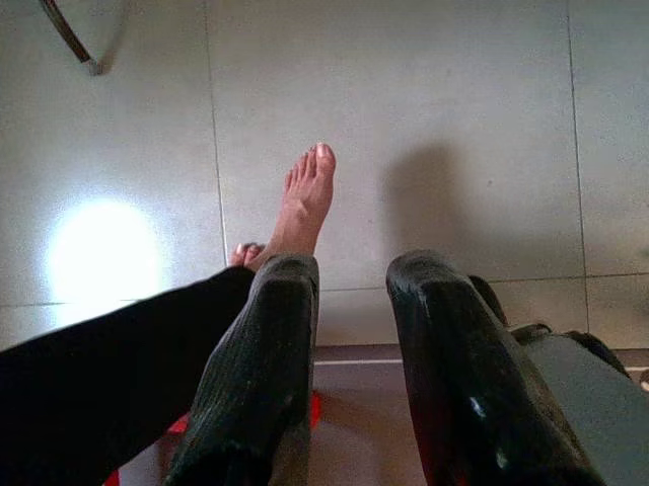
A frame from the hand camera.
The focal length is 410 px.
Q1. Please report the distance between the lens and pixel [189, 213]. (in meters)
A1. Its depth is about 0.732 meters.

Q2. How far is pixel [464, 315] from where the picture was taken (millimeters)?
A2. The depth is 66 millimeters.

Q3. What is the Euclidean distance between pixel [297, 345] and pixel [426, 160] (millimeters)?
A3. Somewhere around 618 millimeters.

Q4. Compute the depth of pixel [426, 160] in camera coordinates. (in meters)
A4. Roughly 0.642 meters from the viewpoint.

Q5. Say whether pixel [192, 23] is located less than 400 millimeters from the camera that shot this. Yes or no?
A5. No.

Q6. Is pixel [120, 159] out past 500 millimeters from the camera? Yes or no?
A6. Yes.

